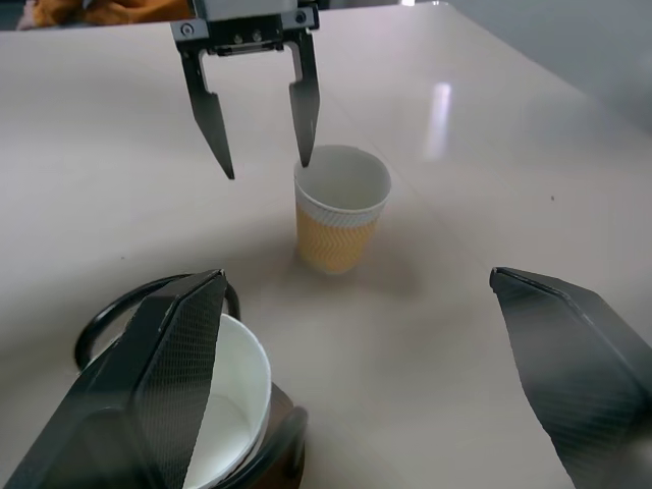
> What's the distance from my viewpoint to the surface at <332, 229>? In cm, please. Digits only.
29.4
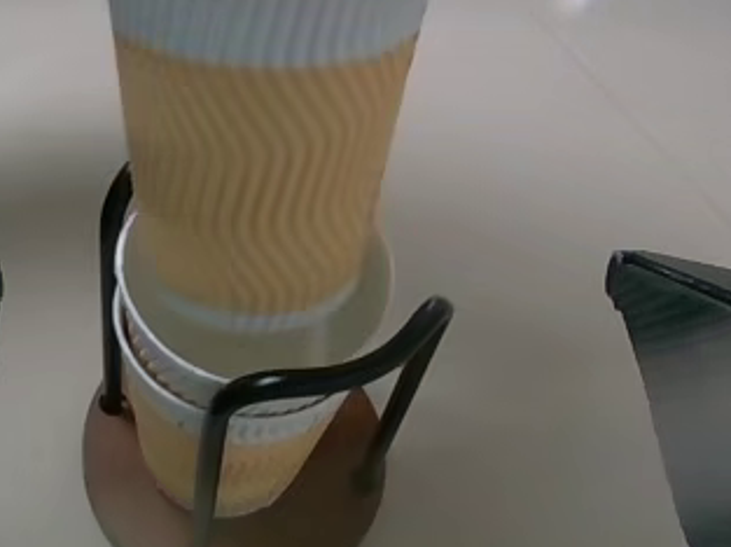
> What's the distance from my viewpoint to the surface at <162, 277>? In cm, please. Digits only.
20.4
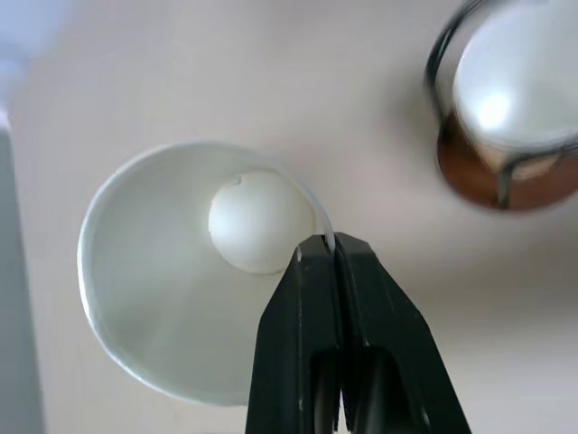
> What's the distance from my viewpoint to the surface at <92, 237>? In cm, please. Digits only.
9.2
